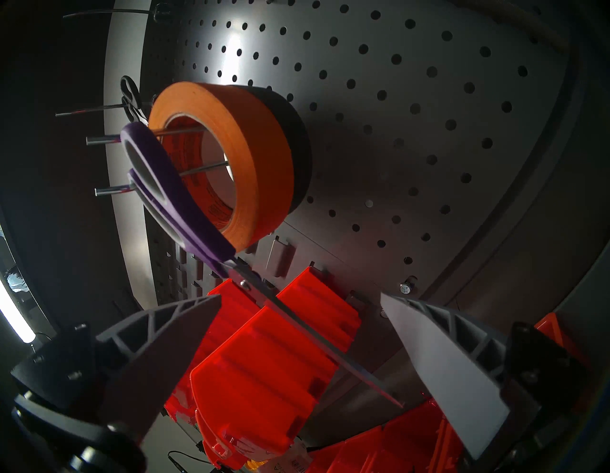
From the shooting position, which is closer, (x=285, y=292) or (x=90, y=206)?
(x=285, y=292)

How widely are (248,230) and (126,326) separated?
8.7 centimetres

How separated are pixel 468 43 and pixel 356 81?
79 millimetres

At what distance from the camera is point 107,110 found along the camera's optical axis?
0.430 metres

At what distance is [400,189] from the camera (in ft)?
0.555

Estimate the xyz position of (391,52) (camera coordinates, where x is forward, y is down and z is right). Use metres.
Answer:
(0.138, -0.122, 0.061)

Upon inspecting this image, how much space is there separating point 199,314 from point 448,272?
17.5 centimetres

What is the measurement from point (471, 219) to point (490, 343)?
11.6 centimetres

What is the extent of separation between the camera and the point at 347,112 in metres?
0.170

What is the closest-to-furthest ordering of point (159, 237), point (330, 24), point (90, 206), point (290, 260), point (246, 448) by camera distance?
point (246, 448) < point (330, 24) < point (290, 260) < point (159, 237) < point (90, 206)

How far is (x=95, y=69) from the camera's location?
0.370 m

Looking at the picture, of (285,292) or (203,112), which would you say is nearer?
(203,112)

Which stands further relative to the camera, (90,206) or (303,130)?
(90,206)

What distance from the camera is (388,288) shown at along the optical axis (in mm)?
204

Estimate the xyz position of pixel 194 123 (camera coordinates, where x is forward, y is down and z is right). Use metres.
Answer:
(0.162, -0.082, -0.079)

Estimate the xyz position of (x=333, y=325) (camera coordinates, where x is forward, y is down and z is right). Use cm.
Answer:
(20.0, 8.0, 2.9)

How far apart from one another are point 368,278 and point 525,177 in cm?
14.2

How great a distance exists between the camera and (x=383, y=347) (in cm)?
23.3

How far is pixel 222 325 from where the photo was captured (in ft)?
0.926

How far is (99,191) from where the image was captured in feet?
0.433

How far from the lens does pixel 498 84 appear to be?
0.110 m

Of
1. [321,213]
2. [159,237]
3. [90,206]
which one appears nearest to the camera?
[321,213]

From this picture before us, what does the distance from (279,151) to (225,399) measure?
15.2 cm
